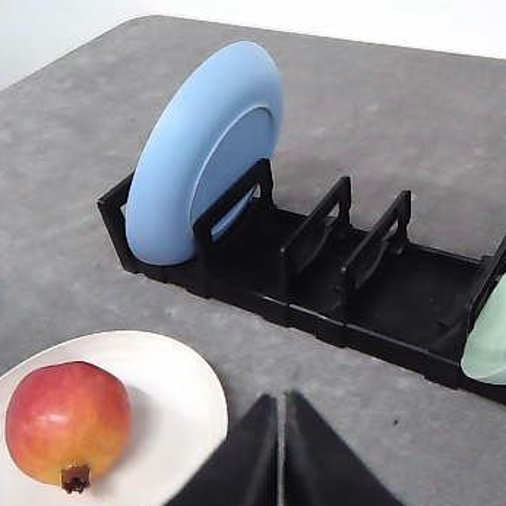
If the image is split into two equal columns numbered 0 and 1 from the right, which holds the pomegranate, column 1 or column 0? -> Column 1.
Does the right half of the photo contain more or less of the pomegranate than the left half? -> Less.
